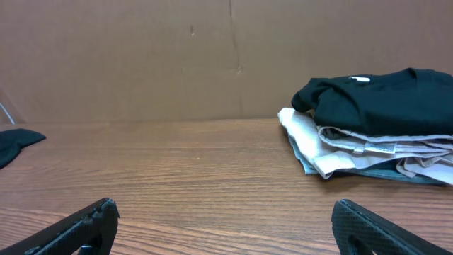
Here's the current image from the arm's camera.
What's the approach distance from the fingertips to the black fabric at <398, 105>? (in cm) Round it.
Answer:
23 cm
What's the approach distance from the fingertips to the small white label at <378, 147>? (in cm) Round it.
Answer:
21 cm
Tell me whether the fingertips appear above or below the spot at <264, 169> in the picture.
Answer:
Below
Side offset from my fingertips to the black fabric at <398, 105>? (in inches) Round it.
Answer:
Right: 9 in
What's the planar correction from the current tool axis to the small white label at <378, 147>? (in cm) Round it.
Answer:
Right: 21 cm / down: 9 cm
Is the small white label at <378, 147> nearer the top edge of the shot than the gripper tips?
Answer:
Yes
